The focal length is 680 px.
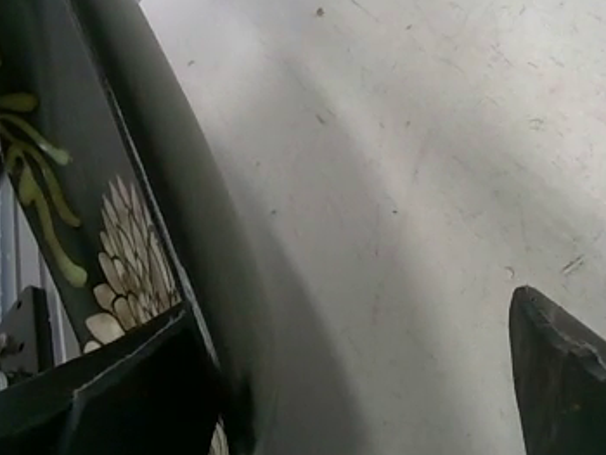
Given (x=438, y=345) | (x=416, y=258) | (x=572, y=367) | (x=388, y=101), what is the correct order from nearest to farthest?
(x=572, y=367) < (x=438, y=345) < (x=416, y=258) < (x=388, y=101)

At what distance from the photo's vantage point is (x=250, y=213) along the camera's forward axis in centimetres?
30.4

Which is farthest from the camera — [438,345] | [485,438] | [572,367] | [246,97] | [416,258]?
[246,97]

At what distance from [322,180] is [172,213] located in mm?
163

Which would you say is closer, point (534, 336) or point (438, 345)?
point (534, 336)

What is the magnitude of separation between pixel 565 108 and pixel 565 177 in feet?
0.08

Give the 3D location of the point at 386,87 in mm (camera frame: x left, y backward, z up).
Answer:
(-33, -263, 55)

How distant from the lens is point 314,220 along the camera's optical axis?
0.872ft

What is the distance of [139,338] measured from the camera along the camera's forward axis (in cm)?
11.3

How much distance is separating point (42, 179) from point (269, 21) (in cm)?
14.3

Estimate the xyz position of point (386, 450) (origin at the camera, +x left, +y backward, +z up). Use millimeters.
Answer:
(-25, -195, -65)

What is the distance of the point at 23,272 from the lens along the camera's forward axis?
1.656 ft

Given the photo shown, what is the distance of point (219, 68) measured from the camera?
388mm

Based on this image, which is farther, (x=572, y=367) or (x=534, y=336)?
(x=534, y=336)

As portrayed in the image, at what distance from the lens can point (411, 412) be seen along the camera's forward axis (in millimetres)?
194

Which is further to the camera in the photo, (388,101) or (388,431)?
(388,101)

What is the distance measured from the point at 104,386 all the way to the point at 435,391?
0.391ft

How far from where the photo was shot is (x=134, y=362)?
102 mm

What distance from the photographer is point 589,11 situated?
0.20 m

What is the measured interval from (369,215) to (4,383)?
243 millimetres

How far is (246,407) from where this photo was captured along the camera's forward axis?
10.8cm

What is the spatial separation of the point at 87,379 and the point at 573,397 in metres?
0.07

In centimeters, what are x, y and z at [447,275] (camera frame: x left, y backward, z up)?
(-4.4, -20.3, -1.5)
